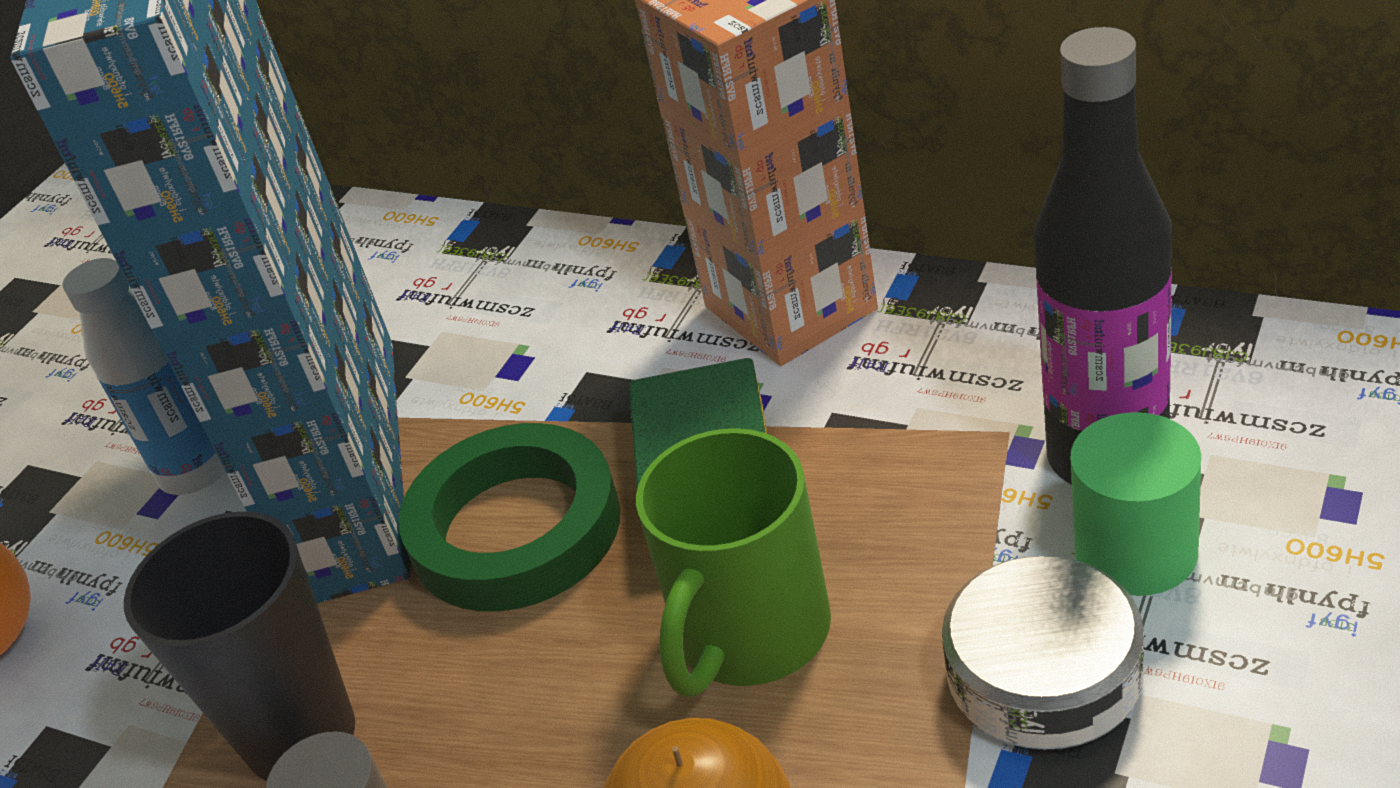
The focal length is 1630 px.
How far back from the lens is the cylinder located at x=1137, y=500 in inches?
27.8 in.
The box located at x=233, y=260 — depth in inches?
27.5 in.
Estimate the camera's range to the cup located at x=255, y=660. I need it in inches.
27.1 in.
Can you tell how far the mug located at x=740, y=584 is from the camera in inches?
27.6 in.
